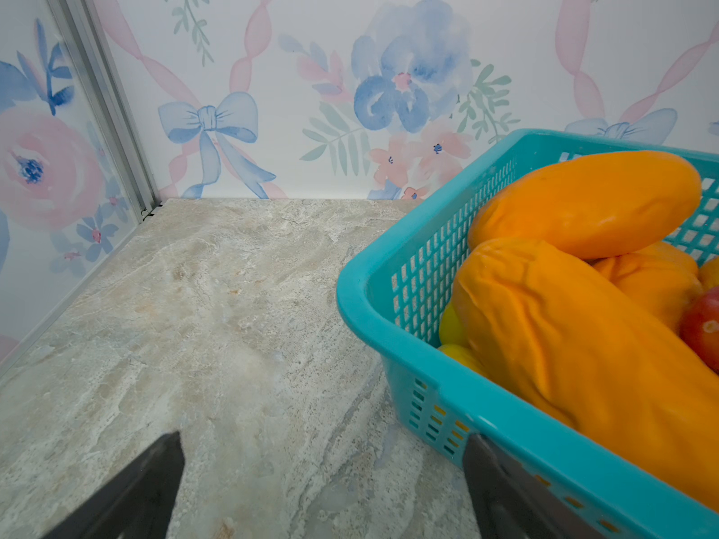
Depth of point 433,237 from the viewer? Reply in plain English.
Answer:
The distance from the camera to point 433,237 is 20.7 cm.
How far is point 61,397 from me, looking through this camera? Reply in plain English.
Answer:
The distance between the lens and point 61,397 is 19.1 cm.
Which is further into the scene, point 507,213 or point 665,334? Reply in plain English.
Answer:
When point 507,213 and point 665,334 are compared by camera distance, the farther is point 507,213.
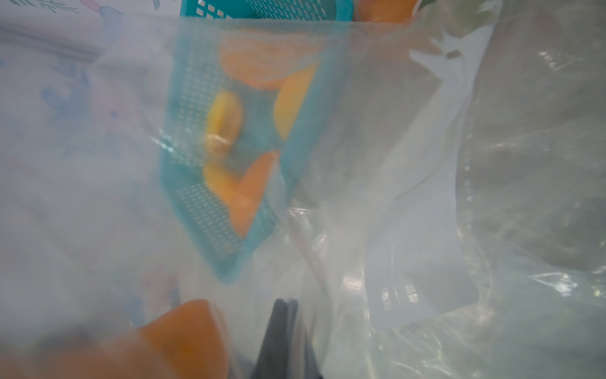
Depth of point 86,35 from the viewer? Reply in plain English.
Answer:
The distance from the camera to point 86,35 is 55.1 cm.
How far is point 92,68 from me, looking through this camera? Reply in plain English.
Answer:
The distance between the lens and point 92,68 is 56.4 cm.
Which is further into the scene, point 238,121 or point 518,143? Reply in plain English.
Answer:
When point 238,121 and point 518,143 are compared by camera distance, the farther is point 238,121.
